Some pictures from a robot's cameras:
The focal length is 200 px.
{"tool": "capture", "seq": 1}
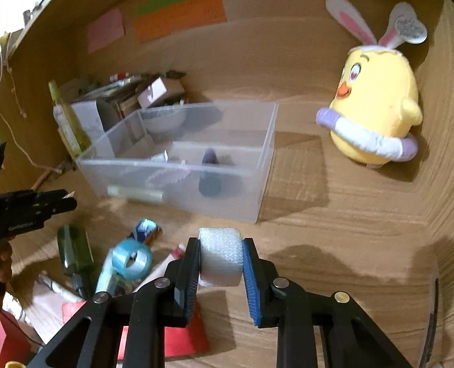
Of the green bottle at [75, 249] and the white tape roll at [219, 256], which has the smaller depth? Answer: The white tape roll.
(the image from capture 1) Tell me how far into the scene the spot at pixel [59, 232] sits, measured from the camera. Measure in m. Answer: 0.167 m.
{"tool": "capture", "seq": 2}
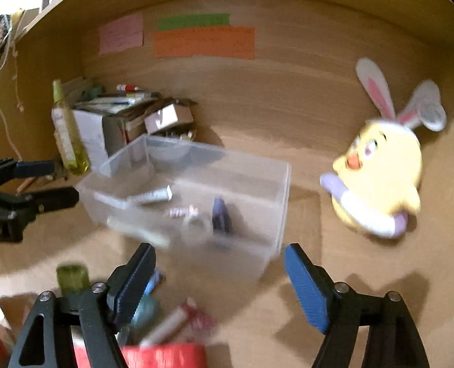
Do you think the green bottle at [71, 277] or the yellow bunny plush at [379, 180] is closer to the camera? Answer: The green bottle.
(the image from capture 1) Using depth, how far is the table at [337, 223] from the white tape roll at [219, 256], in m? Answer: 0.150 m.
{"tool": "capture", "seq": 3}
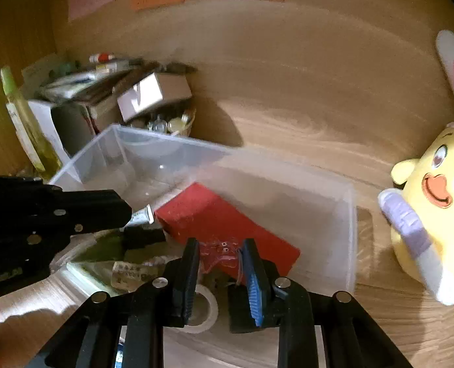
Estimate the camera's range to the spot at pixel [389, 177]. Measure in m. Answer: 0.225 m.
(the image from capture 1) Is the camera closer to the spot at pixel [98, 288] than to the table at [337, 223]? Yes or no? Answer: Yes.
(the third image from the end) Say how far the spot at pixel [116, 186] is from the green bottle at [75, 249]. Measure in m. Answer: 0.111 m.
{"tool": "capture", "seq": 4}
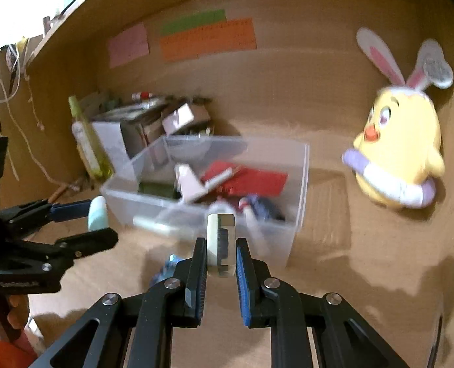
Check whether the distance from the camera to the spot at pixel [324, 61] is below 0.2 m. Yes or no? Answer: No.
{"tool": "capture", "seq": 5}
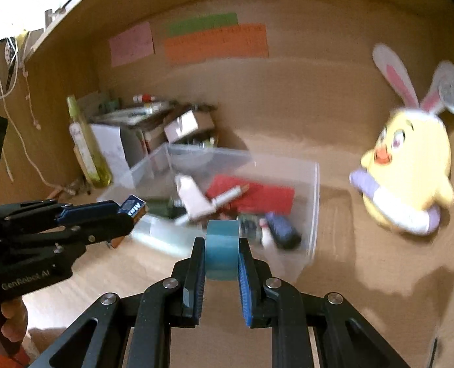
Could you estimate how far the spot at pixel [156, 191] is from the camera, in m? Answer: 0.331 m.
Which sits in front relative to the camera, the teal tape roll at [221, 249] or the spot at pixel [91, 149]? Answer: The teal tape roll at [221, 249].
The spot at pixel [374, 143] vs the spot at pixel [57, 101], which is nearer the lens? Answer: The spot at pixel [374, 143].
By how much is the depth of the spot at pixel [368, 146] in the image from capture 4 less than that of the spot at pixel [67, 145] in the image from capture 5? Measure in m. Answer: 0.181 m.
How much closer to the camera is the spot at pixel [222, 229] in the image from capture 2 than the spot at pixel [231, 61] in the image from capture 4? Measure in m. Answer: 0.089 m.
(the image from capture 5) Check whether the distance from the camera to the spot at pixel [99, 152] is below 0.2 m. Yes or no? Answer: No.
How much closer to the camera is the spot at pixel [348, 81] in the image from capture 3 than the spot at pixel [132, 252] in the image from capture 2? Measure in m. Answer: 0.056 m.
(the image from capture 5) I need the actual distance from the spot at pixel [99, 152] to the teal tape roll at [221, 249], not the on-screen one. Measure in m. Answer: 0.393 m.
